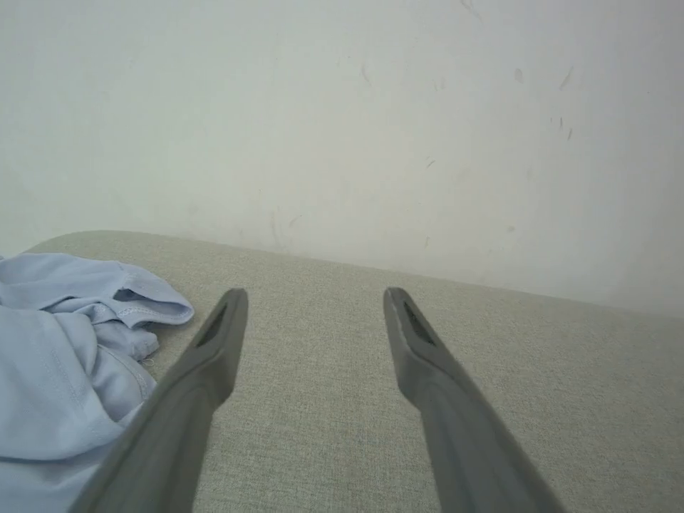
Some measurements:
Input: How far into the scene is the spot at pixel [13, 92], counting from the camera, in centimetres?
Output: 51.4 cm.
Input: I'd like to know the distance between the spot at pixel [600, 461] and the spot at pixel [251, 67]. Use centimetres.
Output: 56.2 cm.
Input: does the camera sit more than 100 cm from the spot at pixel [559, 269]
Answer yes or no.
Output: No.
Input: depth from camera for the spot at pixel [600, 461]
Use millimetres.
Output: 247 mm.
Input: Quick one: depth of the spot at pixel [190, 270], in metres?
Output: 0.394 m.
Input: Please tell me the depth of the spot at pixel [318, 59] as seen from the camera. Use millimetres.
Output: 470 mm.
